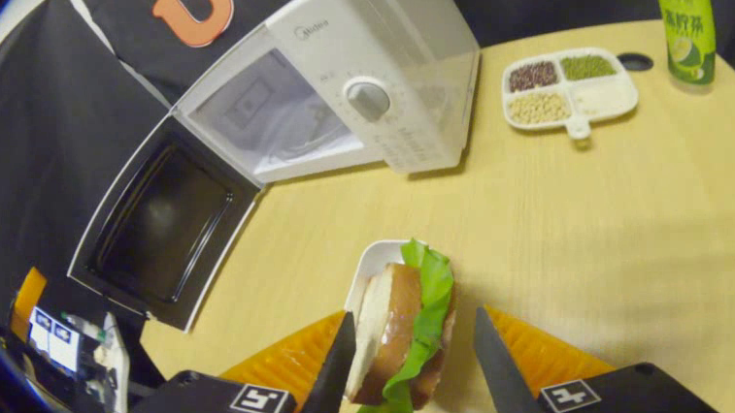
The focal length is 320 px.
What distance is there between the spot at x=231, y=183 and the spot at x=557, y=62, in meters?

0.540 m

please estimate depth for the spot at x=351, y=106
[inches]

10.4 in

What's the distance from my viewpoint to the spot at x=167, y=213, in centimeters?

43.7 cm

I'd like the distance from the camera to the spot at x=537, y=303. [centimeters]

19.5 cm

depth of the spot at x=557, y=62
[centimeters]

29.1 cm

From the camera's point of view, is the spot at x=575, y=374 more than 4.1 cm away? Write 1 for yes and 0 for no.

1

